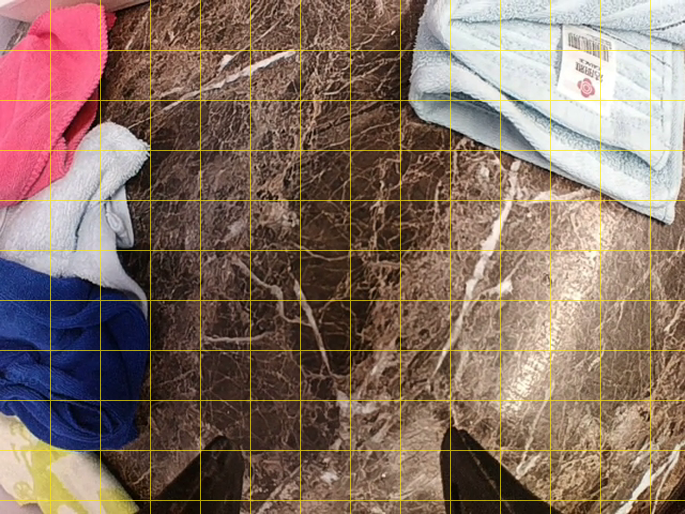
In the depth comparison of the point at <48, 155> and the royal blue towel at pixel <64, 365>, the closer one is the point at <48, 155>.
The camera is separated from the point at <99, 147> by 162 mm.
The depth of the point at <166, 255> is 185 mm.
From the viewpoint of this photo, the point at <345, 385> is 163 mm away.
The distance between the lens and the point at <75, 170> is 154 mm.
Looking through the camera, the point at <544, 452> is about 141 mm away.
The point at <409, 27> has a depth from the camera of 162 mm.
